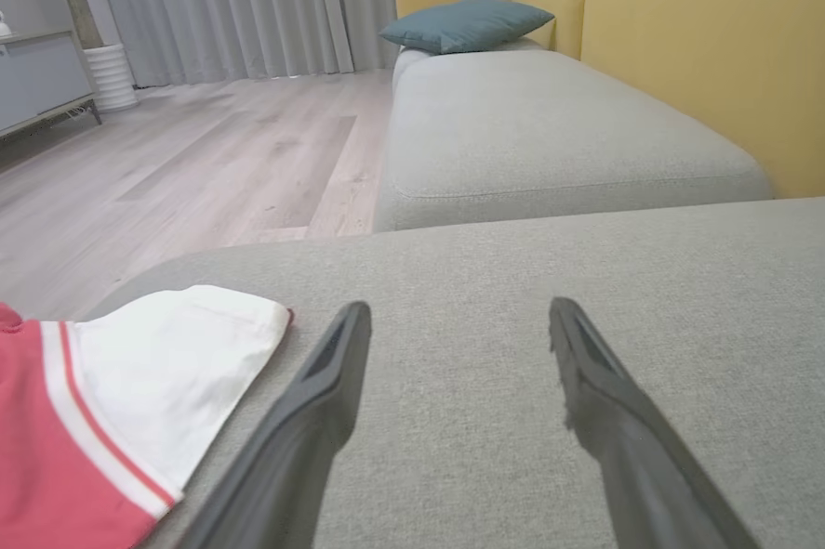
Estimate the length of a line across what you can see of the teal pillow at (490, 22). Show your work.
Physical span ~ 64.9 cm
Opposite edges: (381, 31), (552, 18)
Apparent span = sqrt((552 - 381)**2 + (31 - 18)**2) = 171 px
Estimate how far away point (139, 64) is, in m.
3.372
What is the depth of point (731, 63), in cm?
74.7
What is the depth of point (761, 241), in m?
0.365
